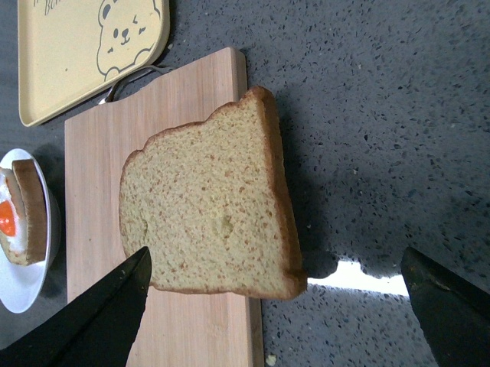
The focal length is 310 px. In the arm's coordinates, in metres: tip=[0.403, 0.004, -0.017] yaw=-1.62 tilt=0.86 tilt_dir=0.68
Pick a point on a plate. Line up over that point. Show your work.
Plate: at (21, 282)
Going straight down, the gripper lands at: (349, 239)
Error right in the image: about -0.401 m
Error up in the image: about -0.080 m
Image right, in the arm's axes = (cos(yaw), sin(yaw)) = (cos(-1.62), sin(-1.62)) = (-0.049, -0.999)
Image up, in the arm's axes = (-sin(yaw), cos(yaw)) = (0.999, -0.049)
Move = error right * image right + error up * image up = -0.401 * (-0.049, -0.999) + (-0.080) * (0.999, -0.049) = (-0.060, 0.405) m
New position = tip + move = (0.403, 0.004) + (-0.060, 0.405) = (0.343, 0.409) m
Distance to move = sqrt((-0.060)^2 + 0.405^2) = 0.409 m
Lined up before moving (within 0.02 m)? 0.409 >= 0.02, so no
